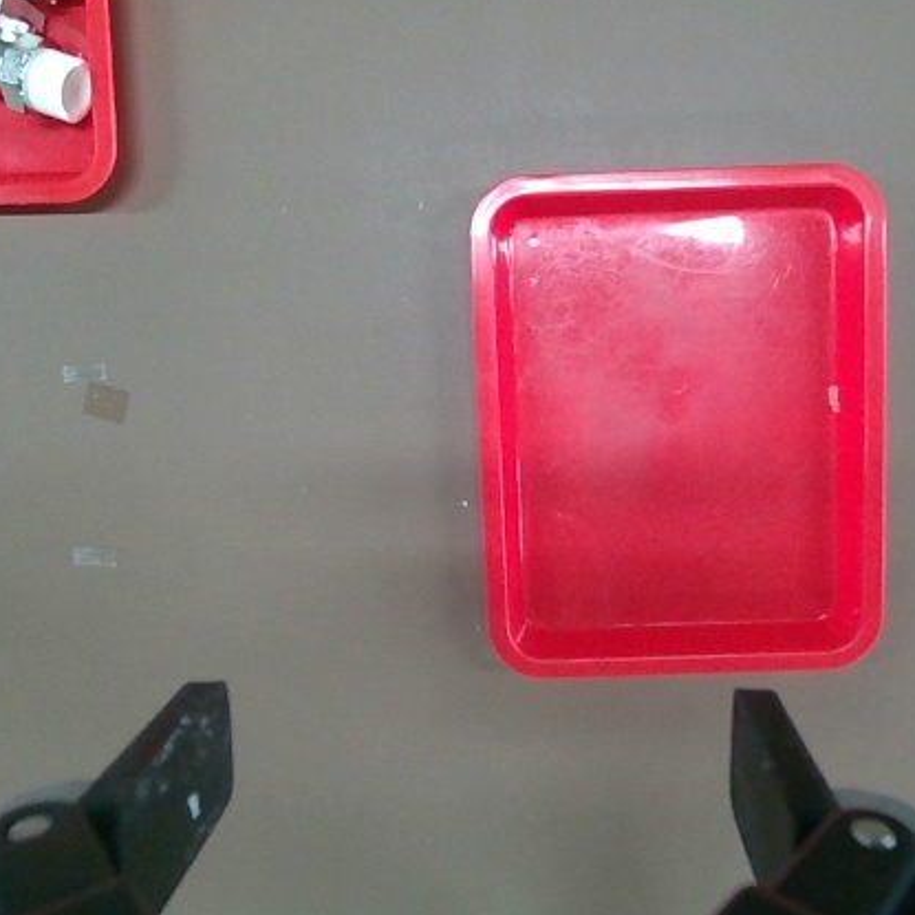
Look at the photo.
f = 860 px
Prompt: How far should the hand move laterally to line up with the tray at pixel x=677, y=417? Answer in centimeters. Number only. Positive means right.
Response: +10.5

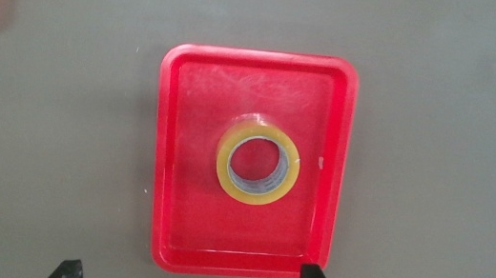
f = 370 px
Prompt: How far should the hand move laterally to line up with the tape? Answer in centimeters. Number only. Positive means right.
Response: +7.5

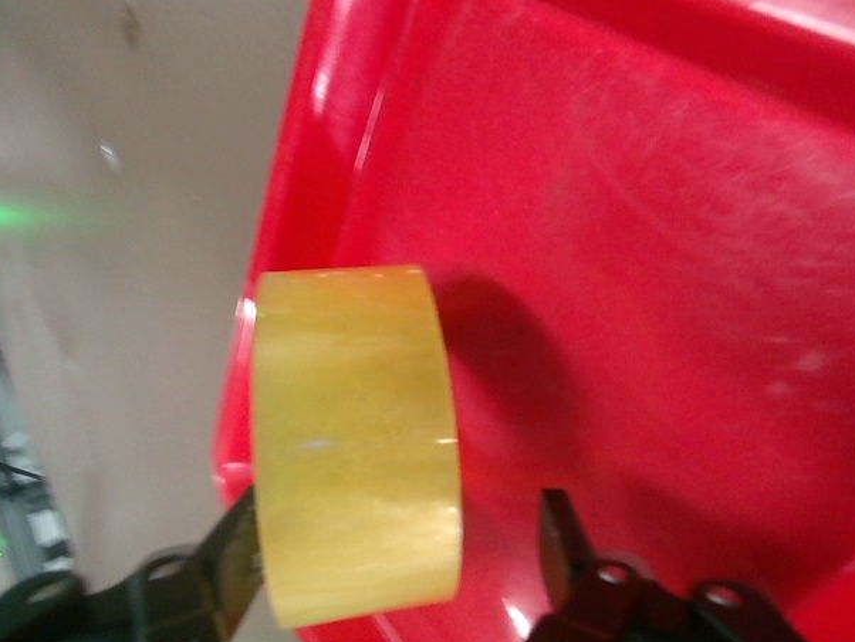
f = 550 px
Prompt: How far should the hand move laterally to line up with the tape? Answer in centimeters. Number only. Count right as positive.
Response: -1.0

